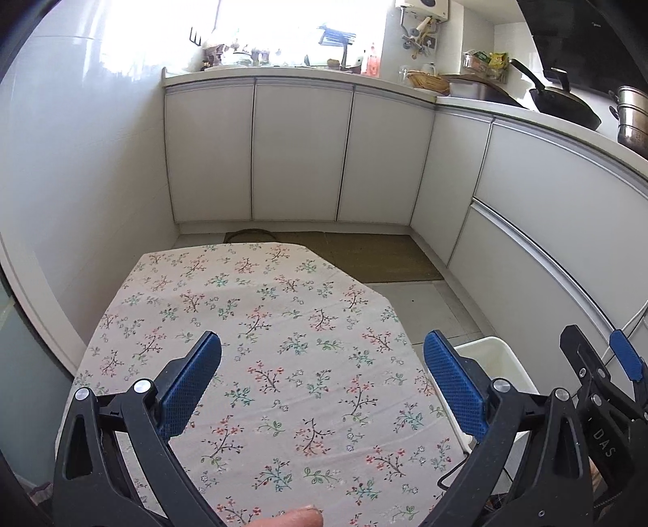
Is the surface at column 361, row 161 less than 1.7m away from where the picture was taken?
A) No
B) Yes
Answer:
B
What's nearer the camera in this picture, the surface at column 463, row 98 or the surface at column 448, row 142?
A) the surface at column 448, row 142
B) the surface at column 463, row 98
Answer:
B
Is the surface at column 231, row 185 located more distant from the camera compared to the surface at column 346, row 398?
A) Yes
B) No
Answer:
A
